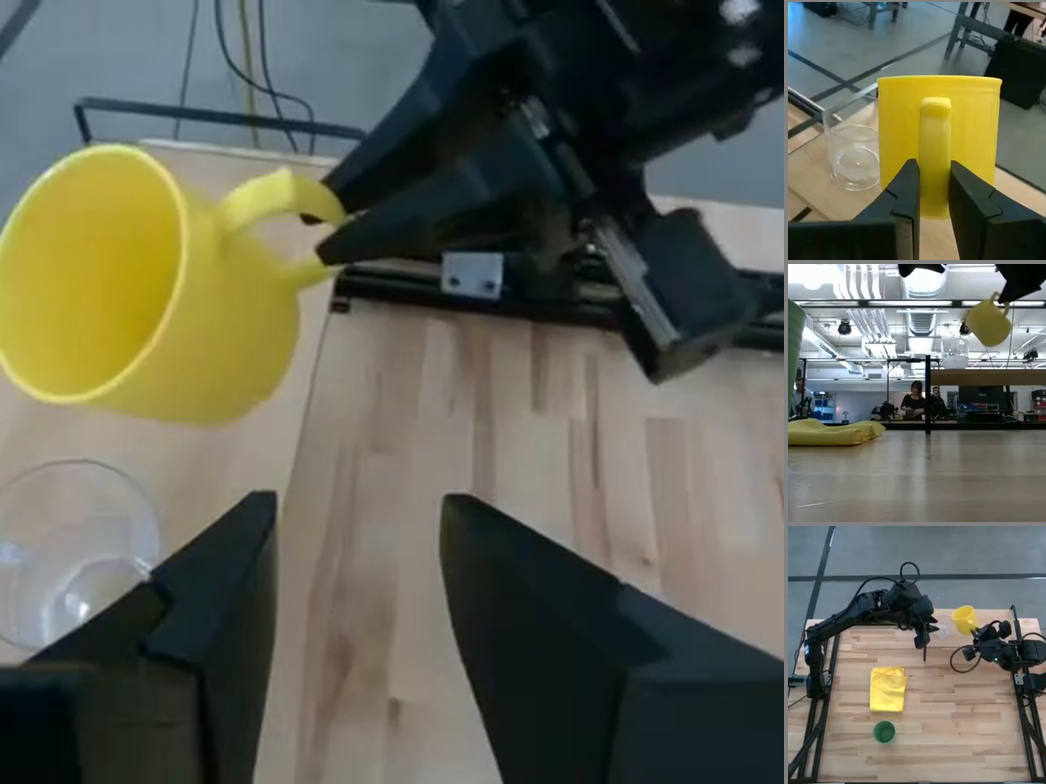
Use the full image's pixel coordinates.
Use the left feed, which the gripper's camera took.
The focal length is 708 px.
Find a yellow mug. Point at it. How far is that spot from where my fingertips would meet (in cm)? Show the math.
Where the fingertips would meet: pixel (363, 522), depth ≈ 11.0 cm
Yellow mug: pixel (140, 284), depth ≈ 26.2 cm
Forward = object depth - fingertip depth = 26.2 - 11.0 = 15.2 cm
Right of the fingertips ≈ -6.9 cm
Down from the fingertips ≈ -6.2 cm
Distance = sqrt(forward^2 + right^2 + down^2) = sqrt(15.2^2 + (-6.9)^2 + (-6.2)^2) = 17.8 cm
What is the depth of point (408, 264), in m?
0.624
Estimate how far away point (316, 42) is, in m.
2.422
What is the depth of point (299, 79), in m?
2.303
